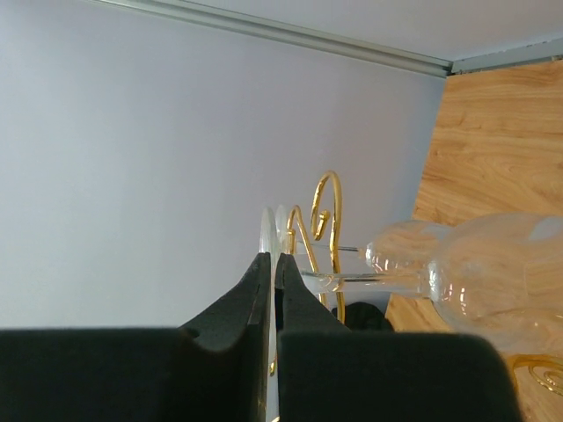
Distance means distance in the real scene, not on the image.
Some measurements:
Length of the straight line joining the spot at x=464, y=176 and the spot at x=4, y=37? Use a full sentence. A string stretched from the spot at x=464, y=176 to the spot at x=4, y=37 would measure 86.3 centimetres.
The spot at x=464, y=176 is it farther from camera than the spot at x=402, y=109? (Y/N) N
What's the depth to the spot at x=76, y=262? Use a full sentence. Seen from the camera, the spot at x=76, y=262 lies at a depth of 82.8 centimetres.
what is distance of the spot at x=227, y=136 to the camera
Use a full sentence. Along the camera's viewing axis, the spot at x=227, y=136 is 78.7 centimetres out.
